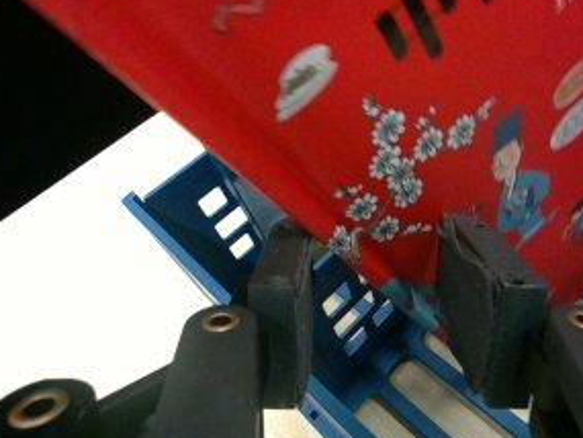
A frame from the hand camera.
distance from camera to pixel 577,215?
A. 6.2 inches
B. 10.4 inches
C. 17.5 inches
A
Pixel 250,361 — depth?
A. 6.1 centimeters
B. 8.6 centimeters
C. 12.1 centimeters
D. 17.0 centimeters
A
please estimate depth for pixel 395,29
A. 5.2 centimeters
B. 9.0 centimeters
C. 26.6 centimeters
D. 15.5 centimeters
B
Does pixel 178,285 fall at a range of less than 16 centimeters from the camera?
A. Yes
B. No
B
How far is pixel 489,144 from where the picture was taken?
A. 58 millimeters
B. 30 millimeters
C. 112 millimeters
C
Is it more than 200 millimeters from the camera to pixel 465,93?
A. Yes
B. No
B
